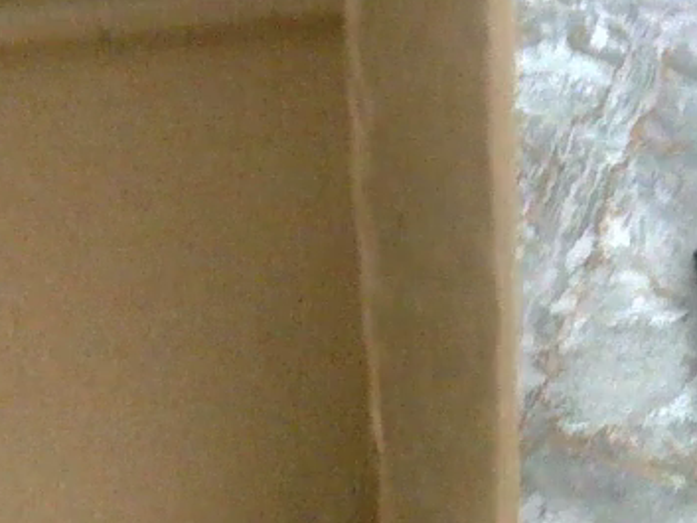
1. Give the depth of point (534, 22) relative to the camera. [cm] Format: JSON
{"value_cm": 31.8}
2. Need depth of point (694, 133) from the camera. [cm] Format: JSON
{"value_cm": 30.6}
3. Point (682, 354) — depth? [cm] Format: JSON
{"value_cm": 30.1}
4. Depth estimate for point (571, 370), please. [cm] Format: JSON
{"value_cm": 30.7}
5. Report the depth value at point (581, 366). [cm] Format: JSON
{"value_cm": 30.6}
